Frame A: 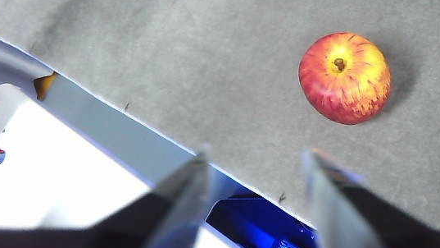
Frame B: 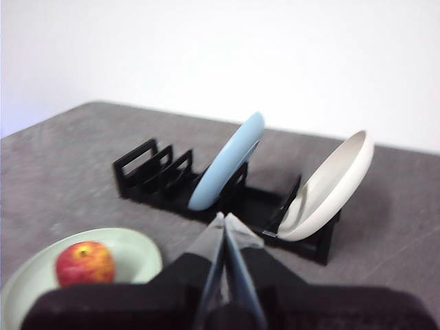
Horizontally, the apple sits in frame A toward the right.
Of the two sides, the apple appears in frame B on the left.
